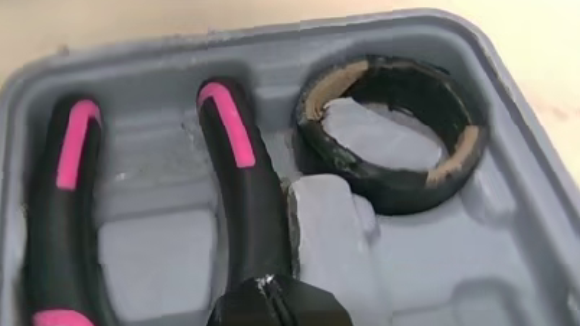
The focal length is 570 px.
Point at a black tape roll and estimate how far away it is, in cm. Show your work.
Location: (414, 88)
Edges: (306, 84), (469, 174)
Apparent size = sqrt((469 - 306)^2 + (174 - 84)^2) = 186 px
Actual size ≈ 4.3 cm
Depth = focal length * actual size / apparent size = 570 * 4.3 / 186 = 13.2 cm
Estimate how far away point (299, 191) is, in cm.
12.2
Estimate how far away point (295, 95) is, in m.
0.141
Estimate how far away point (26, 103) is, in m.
0.137
